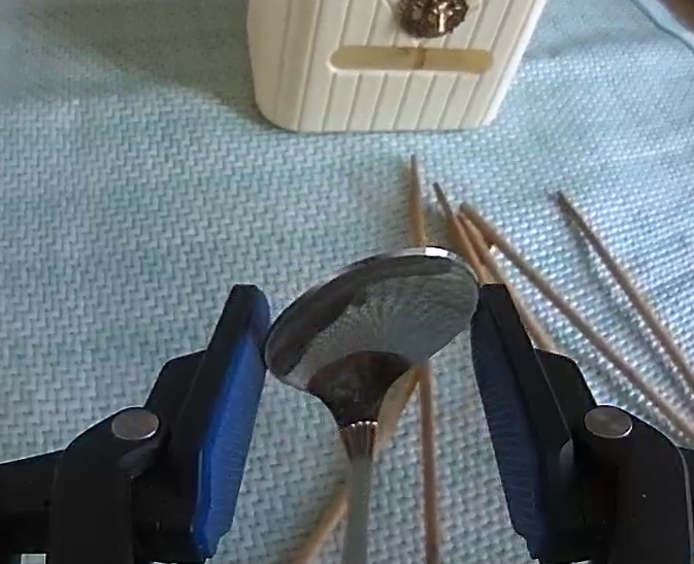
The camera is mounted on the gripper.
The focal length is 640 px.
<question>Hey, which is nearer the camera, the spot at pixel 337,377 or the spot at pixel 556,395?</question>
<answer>The spot at pixel 556,395.</answer>
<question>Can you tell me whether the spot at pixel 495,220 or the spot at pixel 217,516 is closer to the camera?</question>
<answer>The spot at pixel 217,516.</answer>
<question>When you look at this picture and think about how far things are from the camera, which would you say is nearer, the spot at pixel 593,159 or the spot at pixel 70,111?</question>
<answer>The spot at pixel 70,111.</answer>
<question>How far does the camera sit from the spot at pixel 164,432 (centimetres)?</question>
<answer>8.3 cm.</answer>
